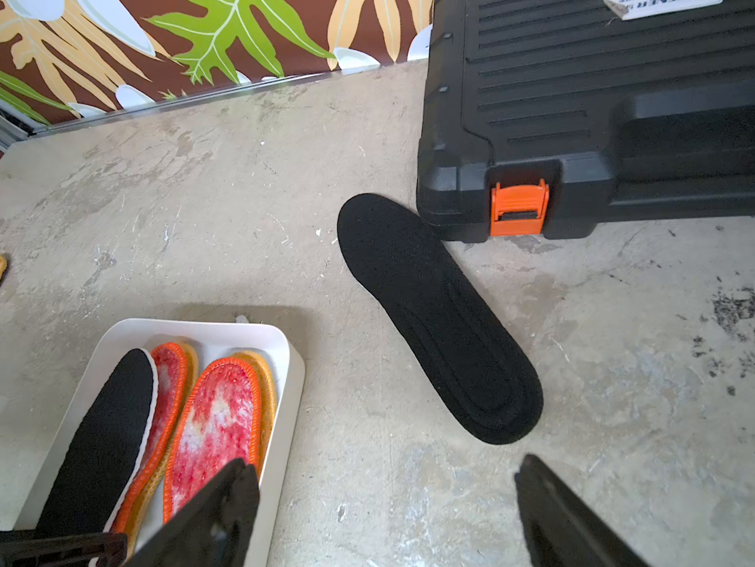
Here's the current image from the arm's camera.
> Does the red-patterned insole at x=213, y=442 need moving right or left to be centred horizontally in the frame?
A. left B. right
B
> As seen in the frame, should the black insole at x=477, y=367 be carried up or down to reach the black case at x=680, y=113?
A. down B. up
B
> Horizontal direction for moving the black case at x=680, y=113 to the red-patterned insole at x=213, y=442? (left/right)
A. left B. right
A
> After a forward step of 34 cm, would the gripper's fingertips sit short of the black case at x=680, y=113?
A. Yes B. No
B
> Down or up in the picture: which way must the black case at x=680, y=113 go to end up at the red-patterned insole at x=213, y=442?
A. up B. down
B
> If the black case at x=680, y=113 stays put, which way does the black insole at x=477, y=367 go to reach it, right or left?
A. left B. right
B
